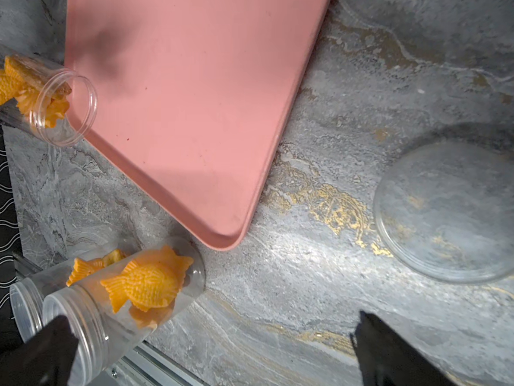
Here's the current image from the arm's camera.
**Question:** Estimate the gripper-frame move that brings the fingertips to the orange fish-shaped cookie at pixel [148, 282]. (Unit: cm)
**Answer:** 6.0 centimetres to the left, 10.1 centimetres down and 11.5 centimetres forward

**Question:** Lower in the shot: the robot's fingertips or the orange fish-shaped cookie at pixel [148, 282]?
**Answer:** the robot's fingertips

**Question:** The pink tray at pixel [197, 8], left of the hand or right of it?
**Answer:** left

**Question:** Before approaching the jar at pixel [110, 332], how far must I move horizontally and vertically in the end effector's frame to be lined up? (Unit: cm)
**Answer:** 7.7 centimetres to the left and 10.2 centimetres down

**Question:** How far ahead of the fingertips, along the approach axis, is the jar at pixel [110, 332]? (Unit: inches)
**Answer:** 2.9 inches

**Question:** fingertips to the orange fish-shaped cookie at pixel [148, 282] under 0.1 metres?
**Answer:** no

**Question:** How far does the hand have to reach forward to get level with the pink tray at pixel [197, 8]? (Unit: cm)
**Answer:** 20.2 centimetres

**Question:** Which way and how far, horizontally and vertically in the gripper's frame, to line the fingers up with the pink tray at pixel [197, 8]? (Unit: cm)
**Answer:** 1.9 centimetres to the left and 9.1 centimetres up

